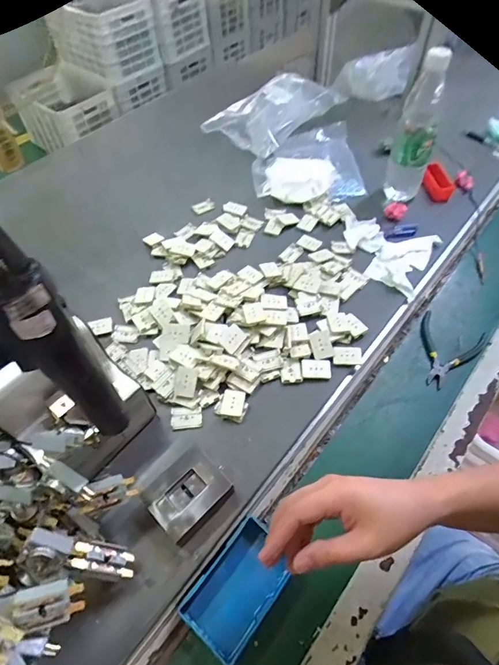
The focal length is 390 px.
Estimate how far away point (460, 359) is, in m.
0.569
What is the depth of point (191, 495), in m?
0.418
